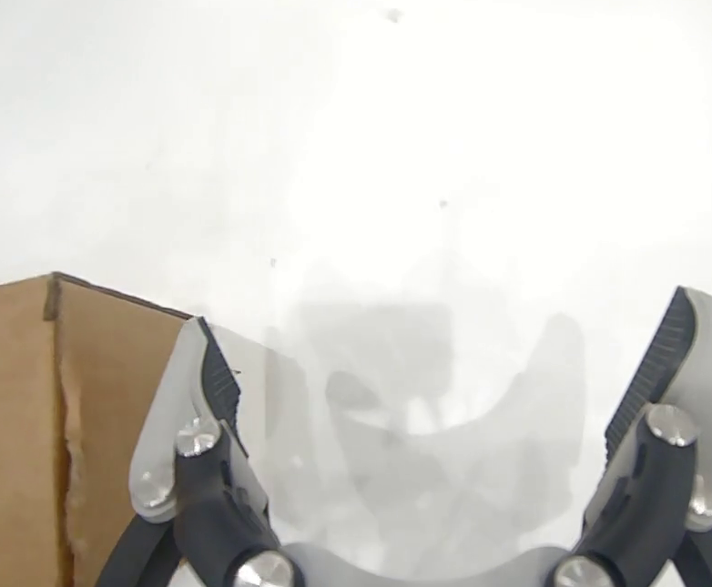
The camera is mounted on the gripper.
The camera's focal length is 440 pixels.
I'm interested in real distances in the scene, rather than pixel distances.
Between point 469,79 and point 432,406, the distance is 16 centimeters.
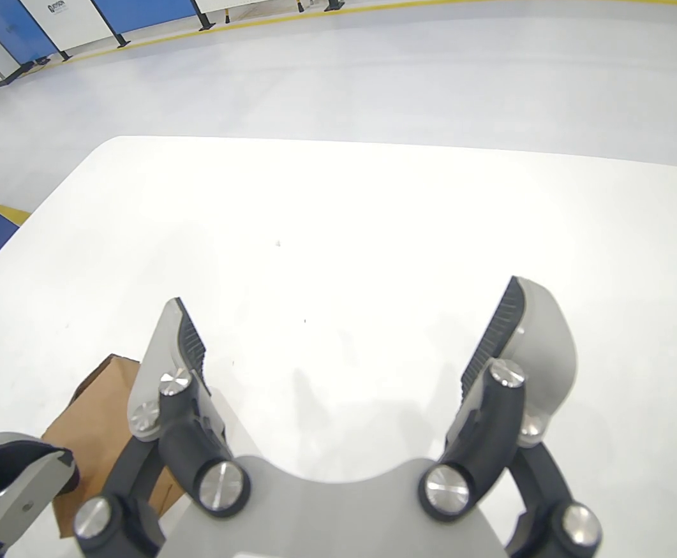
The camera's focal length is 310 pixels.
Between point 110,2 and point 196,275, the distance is 499 centimeters.
